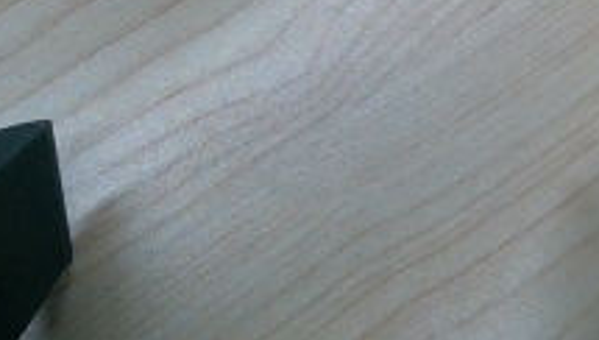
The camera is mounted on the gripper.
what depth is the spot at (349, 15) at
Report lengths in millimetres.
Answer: Roughly 117 millimetres.
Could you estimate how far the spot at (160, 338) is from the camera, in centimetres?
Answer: The depth is 9.4 centimetres.
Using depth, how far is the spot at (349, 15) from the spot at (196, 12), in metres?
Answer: The distance is about 0.030 metres.
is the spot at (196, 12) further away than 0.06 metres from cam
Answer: Yes.
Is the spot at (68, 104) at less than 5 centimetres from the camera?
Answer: No.
